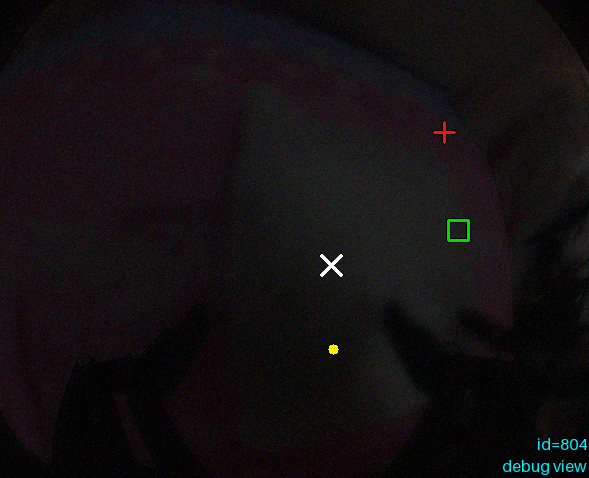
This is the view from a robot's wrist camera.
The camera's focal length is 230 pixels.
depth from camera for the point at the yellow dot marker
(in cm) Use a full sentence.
The z-distance from the camera to the point at the yellow dot marker is 10.3 cm.

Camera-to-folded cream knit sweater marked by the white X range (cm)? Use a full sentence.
Looking through the camera, the folded cream knit sweater marked by the white X is about 11.2 cm away.

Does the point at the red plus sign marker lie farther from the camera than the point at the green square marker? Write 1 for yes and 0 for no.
1

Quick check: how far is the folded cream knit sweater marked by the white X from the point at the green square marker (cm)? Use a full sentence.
The folded cream knit sweater marked by the white X and the point at the green square marker sit about 15.6 cm from each other.

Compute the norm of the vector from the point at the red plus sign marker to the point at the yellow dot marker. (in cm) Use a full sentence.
The distance from the point at the red plus sign marker to the point at the yellow dot marker is 51.3 cm.

